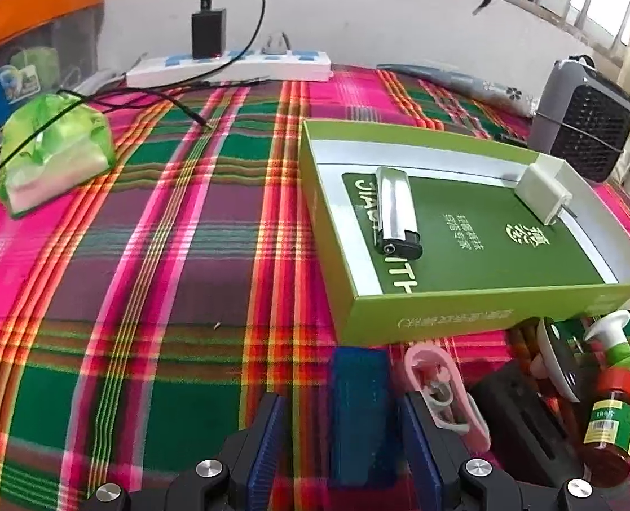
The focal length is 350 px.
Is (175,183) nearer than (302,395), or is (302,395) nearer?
(302,395)

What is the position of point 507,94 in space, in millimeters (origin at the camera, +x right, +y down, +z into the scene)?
(272, -249, 416)

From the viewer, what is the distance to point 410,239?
0.582 feet

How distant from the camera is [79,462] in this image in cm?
9.4

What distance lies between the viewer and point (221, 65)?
1.197ft

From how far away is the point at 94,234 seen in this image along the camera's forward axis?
180 mm

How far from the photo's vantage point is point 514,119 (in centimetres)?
42.9

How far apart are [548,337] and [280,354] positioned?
0.392 ft

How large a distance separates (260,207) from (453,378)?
0.142 meters

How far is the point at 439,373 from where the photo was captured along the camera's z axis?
120 millimetres

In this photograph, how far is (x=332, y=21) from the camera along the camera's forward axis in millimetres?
517

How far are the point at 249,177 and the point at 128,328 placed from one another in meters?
0.125

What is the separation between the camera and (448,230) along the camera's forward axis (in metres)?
0.203

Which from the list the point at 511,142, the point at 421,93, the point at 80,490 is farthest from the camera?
the point at 421,93

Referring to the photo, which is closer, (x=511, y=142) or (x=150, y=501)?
(x=150, y=501)

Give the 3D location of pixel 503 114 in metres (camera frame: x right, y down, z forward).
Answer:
(0.272, -0.223, 0.434)

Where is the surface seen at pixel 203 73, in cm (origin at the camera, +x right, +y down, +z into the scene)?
(-13.3, -22.2, 36.2)

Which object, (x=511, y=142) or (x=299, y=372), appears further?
(x=511, y=142)

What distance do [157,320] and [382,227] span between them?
0.122 meters

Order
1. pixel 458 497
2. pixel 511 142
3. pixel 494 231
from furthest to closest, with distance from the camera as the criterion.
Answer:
pixel 511 142 > pixel 494 231 > pixel 458 497

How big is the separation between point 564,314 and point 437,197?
0.373 ft

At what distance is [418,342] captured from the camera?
0.480 feet

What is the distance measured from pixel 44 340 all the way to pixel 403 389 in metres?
0.167
